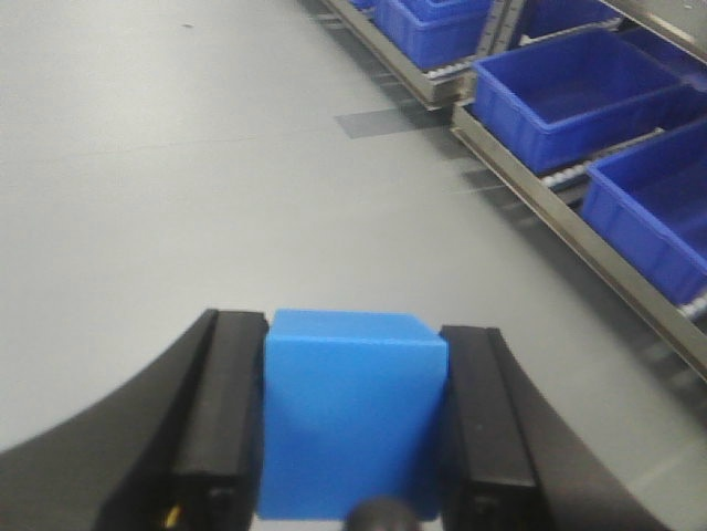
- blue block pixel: (x=354, y=420)
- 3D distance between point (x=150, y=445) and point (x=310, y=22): 238 cm.
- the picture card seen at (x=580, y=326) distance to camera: Not in view.
